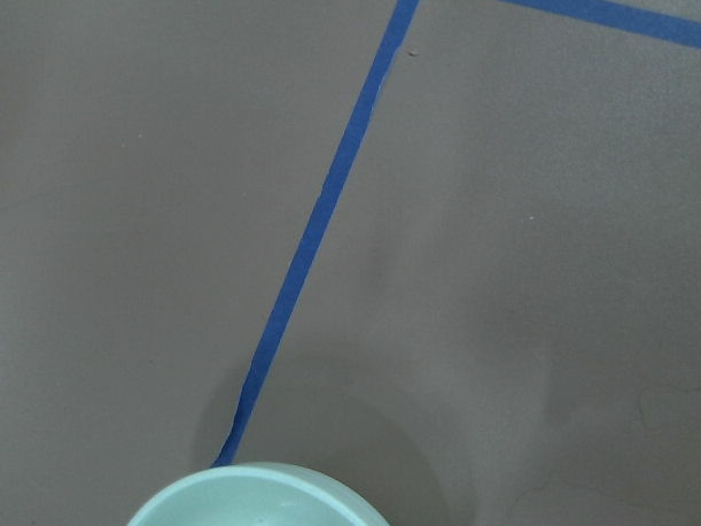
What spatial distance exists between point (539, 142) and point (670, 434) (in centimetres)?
13.0

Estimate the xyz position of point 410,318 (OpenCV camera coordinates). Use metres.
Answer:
(0.027, 0.025, 0.240)

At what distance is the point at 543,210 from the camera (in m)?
0.227

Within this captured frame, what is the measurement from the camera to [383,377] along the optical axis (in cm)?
24.2

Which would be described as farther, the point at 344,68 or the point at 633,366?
the point at 344,68

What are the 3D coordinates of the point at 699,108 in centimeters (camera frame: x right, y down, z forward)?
(14.1, -6.2, 21.3)

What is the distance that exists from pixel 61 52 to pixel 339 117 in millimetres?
177

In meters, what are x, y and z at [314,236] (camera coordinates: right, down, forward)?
(-0.017, -0.013, 0.255)

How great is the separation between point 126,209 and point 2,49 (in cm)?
13.6

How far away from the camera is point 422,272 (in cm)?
24.0

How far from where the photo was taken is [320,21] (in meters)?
0.261

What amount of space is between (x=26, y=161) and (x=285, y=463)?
228 millimetres

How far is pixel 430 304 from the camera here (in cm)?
23.8

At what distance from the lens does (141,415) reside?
0.908 ft

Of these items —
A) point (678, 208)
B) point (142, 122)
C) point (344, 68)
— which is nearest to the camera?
point (678, 208)

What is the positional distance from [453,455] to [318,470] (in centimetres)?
6.4

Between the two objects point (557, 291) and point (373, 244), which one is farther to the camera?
point (373, 244)

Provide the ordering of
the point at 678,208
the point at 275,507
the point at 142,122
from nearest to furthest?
1. the point at 678,208
2. the point at 275,507
3. the point at 142,122

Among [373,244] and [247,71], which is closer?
[373,244]

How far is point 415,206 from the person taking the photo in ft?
0.796

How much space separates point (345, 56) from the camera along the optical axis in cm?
25.6

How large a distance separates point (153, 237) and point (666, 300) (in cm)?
24.3

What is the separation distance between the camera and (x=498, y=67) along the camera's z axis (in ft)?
0.774
